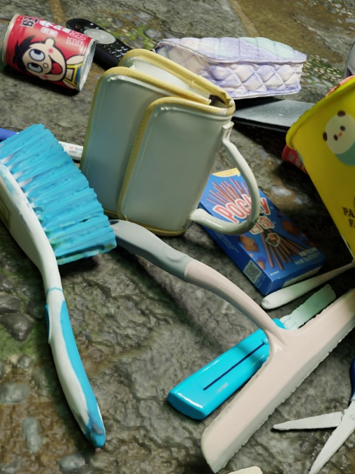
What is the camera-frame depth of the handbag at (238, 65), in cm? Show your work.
Edge pixels: (162, 56), (304, 54)
Physical span across the view ≈ 19.7 cm
Span in pixels = sqrt((304 - 162)^2 + (56 - 54)^2) = 142 px
Focal length ≈ 640 px
Distance = focal length * physical span / span in pixels = 640 * 19.7 / 142 = 88.8 cm
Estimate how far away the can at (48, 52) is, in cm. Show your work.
Edge pixels: (4, 36), (90, 66)
Physical span across the view ≈ 10.9 cm
Span in pixels = sqrt((90 - 4)^2 + (66 - 36)^2) = 91 px
Distance = focal length * physical span / span in pixels = 640 * 10.9 / 91 = 76.7 cm
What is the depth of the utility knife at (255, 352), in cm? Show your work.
Edge pixels: (177, 410), (336, 297)
Physical span across the view ≈ 17.7 cm
Span in pixels = sqrt((336 - 177)^2 + (410 - 297)^2) = 195 px
Distance = focal length * physical span / span in pixels = 640 * 17.7 / 195 = 58.1 cm
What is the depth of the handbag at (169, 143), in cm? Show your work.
Edge pixels: (158, 53), (158, 235)
Physical span across the view ≈ 17.0 cm
Span in pixels = 235 - 53 = 182 px
Distance = focal length * physical span / span in pixels = 640 * 17.0 / 182 = 59.8 cm
